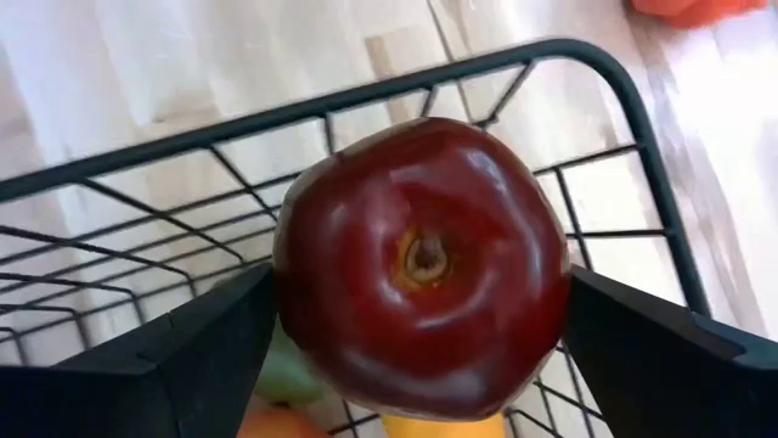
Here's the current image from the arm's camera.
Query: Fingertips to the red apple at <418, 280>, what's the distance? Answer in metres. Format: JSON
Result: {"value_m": 0.027}
